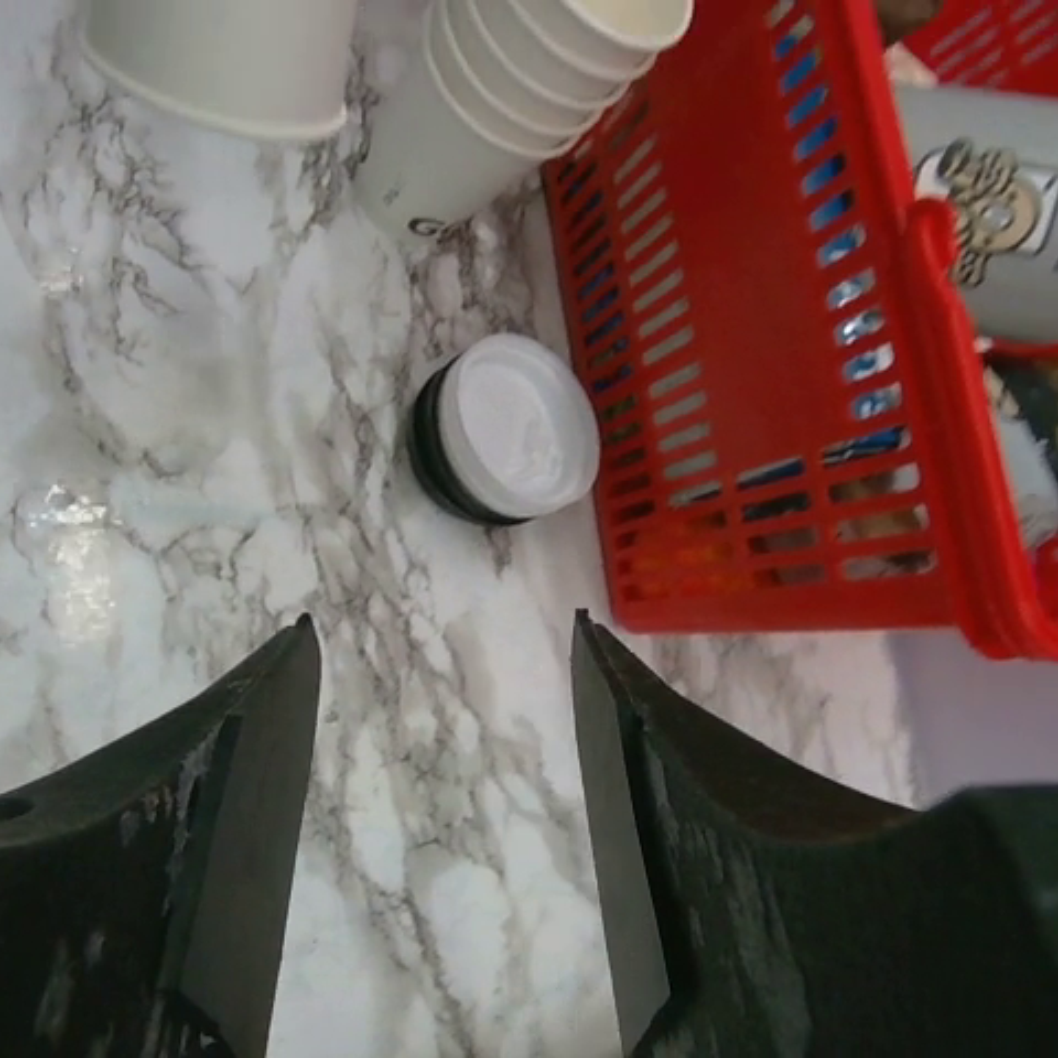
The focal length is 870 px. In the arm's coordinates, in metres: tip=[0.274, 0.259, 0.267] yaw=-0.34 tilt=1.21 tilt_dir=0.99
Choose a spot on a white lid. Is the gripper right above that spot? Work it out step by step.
White lid: at (519, 424)
Going straight down, the gripper lands at: (133, 722)
Error right in the picture: about 0.163 m
Error up in the picture: about 0.151 m
Picture right, in the arm's axes = (cos(yaw), sin(yaw)) = (cos(-0.34), sin(-0.34)) = (0.943, -0.333)
Picture up, in the arm's axes = (-sin(yaw), cos(yaw)) = (0.333, 0.943)
Move = error right * picture right + error up * picture up = 0.163 * (0.943, -0.333) + 0.151 * (0.333, 0.943) = (0.204, 0.088) m
Target = tip + move = (0.274, 0.259) + (0.204, 0.088) = (0.478, 0.347) m
Length of the move = sqrt(0.204^2 + 0.088^2) = 0.222 m
Lined up (within 0.02 m)? 0.222 >= 0.02, so no
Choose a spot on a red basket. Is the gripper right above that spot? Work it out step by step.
Red basket: at (772, 336)
Going straight down, the gripper lands at: (133, 722)
Error right in the picture: about 0.211 m
Error up in the picture: about 0.159 m
Picture right, in the arm's axes = (cos(yaw), sin(yaw)) = (cos(-0.34), sin(-0.34)) = (0.943, -0.333)
Picture up, in the arm's axes = (-sin(yaw), cos(yaw)) = (0.333, 0.943)
Move = error right * picture right + error up * picture up = 0.211 * (0.943, -0.333) + 0.159 * (0.333, 0.943) = (0.252, 0.080) m
Target = tip + move = (0.274, 0.259) + (0.252, 0.080) = (0.526, 0.339) m
Length of the move = sqrt(0.252^2 + 0.080^2) = 0.264 m
Lined up (within 0.02 m)? 0.264 >= 0.02, so no
